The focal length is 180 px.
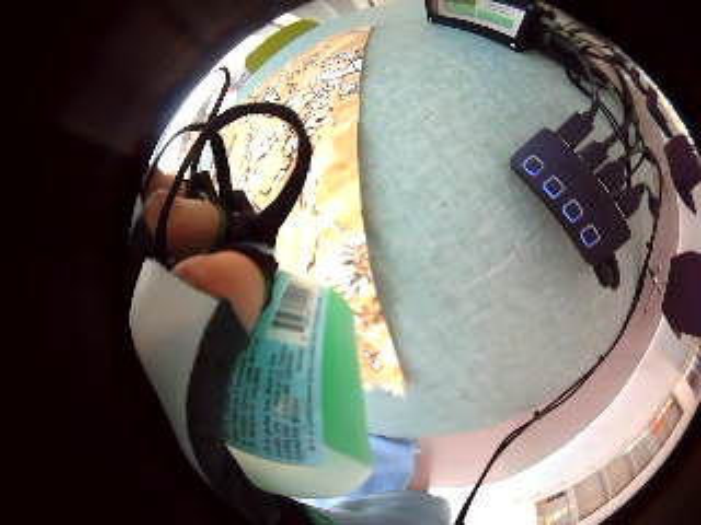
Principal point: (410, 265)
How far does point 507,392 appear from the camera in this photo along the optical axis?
0.14 metres

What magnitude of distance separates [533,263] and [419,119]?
14.8cm

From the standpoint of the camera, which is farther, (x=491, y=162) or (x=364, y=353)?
(x=364, y=353)

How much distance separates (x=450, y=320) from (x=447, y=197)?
96 mm

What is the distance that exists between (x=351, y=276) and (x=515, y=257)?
128 millimetres

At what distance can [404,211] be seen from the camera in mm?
132

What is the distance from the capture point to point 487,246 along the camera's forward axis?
12.5 centimetres

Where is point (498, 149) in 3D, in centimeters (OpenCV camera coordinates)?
(6.7, -8.9, 10.9)

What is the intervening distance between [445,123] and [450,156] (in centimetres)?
3.2

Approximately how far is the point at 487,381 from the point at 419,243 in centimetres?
15.2

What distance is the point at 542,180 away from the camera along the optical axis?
0.283 ft

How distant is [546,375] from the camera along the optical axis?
13.3cm

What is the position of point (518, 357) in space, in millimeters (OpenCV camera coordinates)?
(101, 88, 135)

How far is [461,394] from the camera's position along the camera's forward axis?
6.05 inches

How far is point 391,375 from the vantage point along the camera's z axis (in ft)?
0.51

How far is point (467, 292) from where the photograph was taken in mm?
134

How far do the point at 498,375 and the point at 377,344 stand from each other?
0.401 ft

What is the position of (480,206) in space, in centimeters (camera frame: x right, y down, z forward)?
(5.1, -4.2, 12.0)

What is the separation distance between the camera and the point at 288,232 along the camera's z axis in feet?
0.47
